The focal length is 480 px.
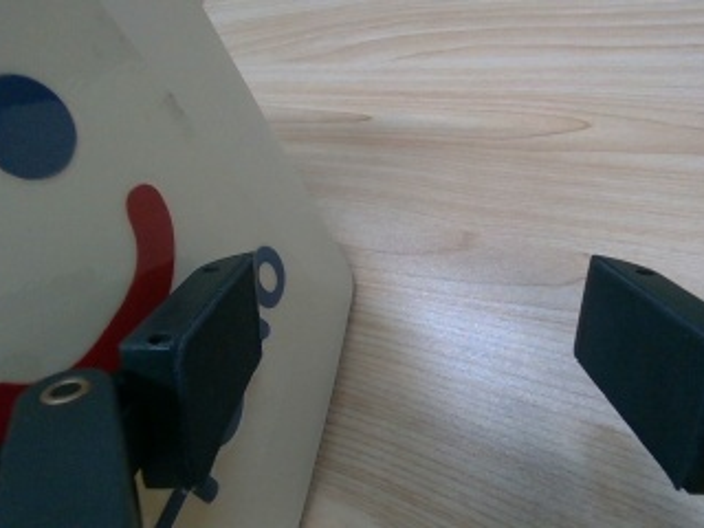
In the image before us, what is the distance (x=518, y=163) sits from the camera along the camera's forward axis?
7.07 inches

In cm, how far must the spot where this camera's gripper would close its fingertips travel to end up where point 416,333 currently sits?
4.5

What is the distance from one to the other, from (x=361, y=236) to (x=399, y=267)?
2.4cm

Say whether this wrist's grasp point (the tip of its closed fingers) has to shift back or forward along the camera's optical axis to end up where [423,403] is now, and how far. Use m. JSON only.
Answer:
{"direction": "forward", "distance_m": 0.028}

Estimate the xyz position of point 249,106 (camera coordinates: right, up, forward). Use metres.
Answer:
(-0.024, 0.037, 0.113)

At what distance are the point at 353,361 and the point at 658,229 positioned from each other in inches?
4.12

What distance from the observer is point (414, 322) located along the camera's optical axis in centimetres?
15.7

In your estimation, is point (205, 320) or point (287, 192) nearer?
point (205, 320)

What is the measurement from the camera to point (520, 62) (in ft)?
0.70

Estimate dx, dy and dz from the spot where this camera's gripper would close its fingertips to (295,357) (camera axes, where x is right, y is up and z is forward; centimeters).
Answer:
(-2.8, -1.6, 1.2)

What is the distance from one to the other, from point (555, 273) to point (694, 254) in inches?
1.53

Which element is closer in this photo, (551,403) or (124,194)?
(124,194)

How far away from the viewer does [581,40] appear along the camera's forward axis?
207 mm

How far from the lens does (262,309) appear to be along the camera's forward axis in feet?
0.35

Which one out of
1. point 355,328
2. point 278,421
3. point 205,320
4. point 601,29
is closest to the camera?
point 205,320

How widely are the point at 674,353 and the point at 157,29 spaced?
103 millimetres

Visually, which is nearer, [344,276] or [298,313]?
[298,313]

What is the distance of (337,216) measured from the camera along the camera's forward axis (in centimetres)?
19.9

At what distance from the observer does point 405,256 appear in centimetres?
17.4

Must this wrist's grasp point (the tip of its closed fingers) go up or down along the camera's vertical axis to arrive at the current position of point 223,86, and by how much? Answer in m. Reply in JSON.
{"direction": "up", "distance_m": 0.046}

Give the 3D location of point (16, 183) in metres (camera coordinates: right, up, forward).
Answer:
(-0.046, 0.011, 0.066)

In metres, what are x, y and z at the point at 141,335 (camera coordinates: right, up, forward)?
(-0.028, -0.010, 0.066)

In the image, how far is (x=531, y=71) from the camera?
208mm

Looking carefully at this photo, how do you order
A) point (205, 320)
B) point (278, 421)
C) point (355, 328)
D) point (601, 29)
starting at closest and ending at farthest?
point (205, 320) < point (278, 421) < point (355, 328) < point (601, 29)

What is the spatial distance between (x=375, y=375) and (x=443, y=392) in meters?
0.02

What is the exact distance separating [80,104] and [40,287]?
0.03 meters

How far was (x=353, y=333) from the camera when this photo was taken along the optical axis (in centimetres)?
16.3
